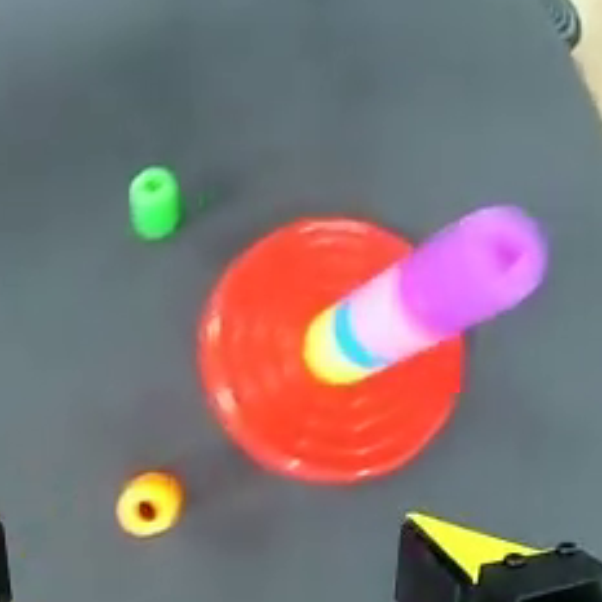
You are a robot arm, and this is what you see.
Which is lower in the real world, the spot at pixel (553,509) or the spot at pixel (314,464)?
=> The spot at pixel (553,509)
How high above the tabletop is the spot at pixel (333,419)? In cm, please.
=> 2.3 cm
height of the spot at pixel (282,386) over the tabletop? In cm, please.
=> 2.4 cm
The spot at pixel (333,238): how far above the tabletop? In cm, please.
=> 2.1 cm
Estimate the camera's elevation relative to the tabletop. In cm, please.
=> 34.4 cm
